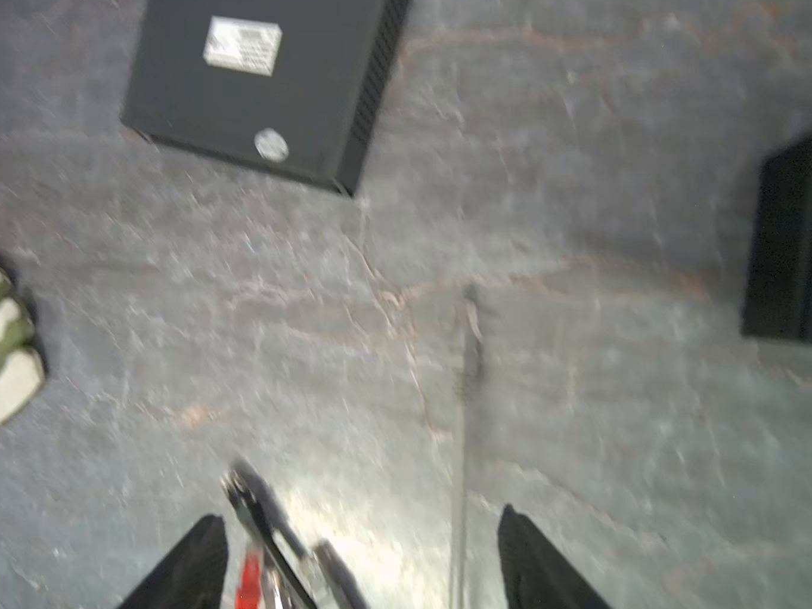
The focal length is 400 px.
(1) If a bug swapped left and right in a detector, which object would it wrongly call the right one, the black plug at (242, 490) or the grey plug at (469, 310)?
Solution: the black plug
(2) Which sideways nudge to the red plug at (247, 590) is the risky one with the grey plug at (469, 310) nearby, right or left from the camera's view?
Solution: right
